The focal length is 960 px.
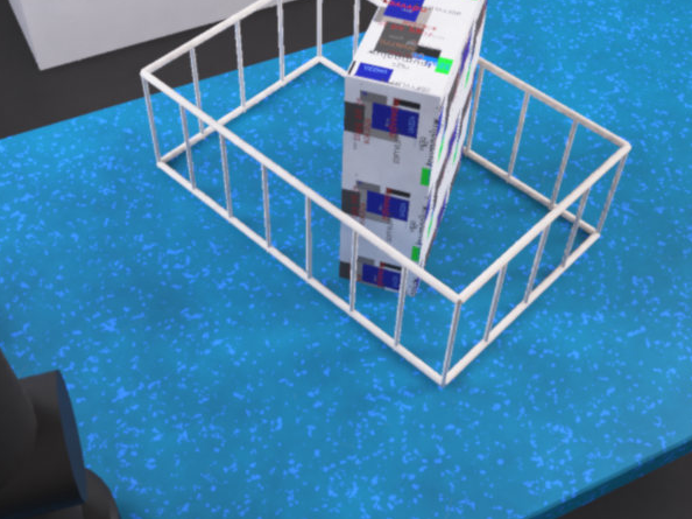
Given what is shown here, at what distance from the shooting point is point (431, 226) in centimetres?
73.6

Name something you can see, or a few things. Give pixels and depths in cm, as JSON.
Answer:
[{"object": "box", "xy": [407, 124], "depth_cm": 61.4}]

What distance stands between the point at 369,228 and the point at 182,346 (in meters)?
0.165

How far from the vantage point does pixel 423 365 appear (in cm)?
70.1

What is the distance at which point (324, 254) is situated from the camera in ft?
2.535

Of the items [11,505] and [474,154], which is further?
[474,154]

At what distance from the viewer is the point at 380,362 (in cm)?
70.9

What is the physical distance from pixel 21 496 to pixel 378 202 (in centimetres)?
31.3

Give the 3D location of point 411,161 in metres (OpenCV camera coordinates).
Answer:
(0.044, -0.065, 0.638)

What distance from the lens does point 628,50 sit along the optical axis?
946mm

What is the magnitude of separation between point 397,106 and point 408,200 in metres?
0.083

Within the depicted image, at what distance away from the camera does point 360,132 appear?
632mm

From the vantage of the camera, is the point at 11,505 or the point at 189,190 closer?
the point at 11,505

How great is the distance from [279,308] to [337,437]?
0.120 meters

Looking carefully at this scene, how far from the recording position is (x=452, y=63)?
0.608 meters

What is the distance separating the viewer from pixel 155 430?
0.669 meters

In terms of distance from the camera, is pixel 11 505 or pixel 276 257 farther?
pixel 276 257

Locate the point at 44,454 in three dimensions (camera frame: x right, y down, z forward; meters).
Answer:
(-0.151, 0.098, 0.481)
